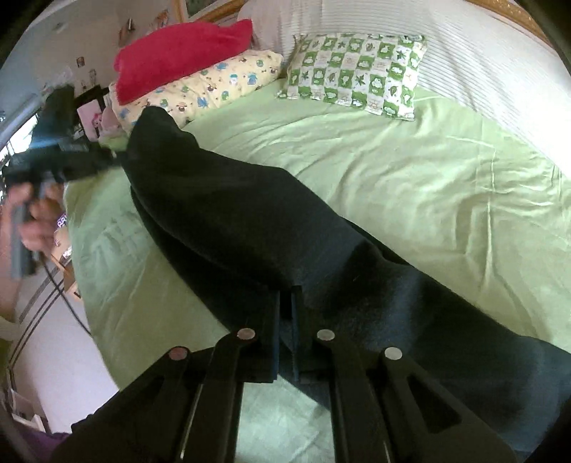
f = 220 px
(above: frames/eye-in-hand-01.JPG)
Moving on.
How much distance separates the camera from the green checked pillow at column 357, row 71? 34.9 centimeters
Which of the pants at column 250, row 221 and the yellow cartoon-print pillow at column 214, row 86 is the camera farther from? the yellow cartoon-print pillow
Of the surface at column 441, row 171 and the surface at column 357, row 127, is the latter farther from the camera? yes
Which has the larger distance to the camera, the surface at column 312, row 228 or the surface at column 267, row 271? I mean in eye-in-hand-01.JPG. the surface at column 312, row 228
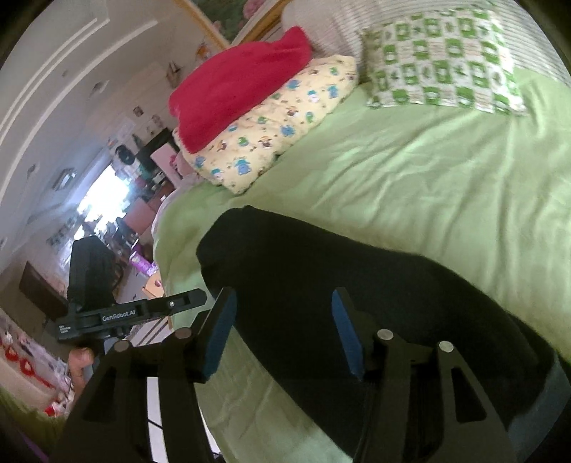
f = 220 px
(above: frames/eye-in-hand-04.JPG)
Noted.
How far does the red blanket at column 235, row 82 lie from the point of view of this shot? 41.0 centimeters
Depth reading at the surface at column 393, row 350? 6.3 centimeters
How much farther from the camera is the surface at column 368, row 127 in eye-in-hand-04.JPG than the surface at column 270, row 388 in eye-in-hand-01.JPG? 22.0 centimeters
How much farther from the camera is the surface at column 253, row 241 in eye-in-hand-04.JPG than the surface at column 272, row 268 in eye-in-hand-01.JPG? 11.4 centimeters
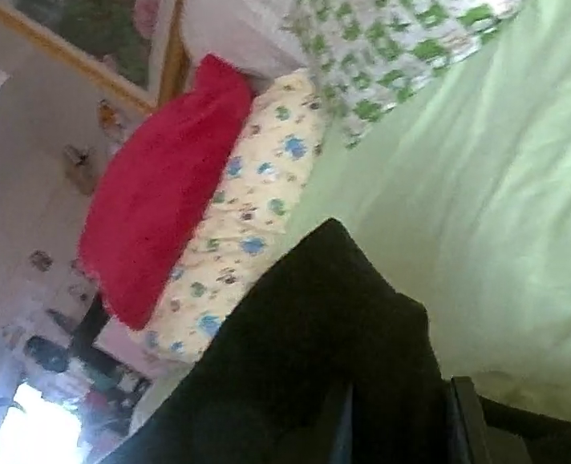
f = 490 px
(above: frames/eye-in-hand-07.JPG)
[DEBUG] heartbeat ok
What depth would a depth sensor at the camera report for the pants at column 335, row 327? 11.8 centimeters
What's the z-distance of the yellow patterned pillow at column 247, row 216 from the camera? 73.6 centimeters
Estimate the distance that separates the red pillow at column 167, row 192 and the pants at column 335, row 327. 67.5 centimeters
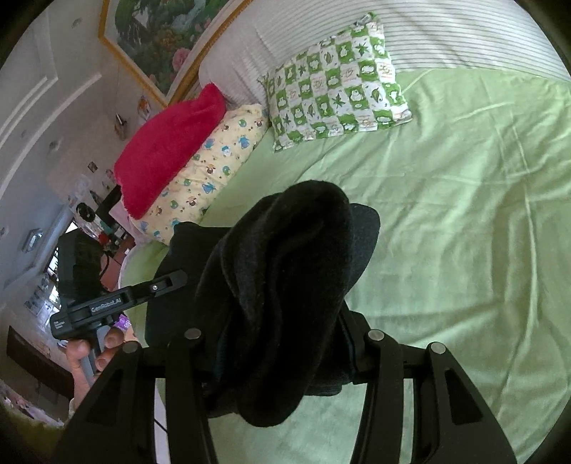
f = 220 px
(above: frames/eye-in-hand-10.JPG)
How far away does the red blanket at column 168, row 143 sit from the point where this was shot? 50.6 centimeters
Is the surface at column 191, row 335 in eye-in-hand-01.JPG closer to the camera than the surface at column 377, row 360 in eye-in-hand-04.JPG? no
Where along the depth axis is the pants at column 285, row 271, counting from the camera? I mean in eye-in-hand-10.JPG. 8.9 centimeters
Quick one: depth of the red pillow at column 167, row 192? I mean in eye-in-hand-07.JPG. 75.8 centimeters
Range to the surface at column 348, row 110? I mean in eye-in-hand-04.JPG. 43.2 centimeters
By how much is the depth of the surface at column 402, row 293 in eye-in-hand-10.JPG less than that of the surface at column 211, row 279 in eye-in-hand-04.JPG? 6.9 centimeters
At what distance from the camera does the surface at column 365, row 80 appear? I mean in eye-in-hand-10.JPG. 28.7 centimeters
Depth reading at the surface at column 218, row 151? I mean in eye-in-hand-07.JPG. 77.1 centimeters
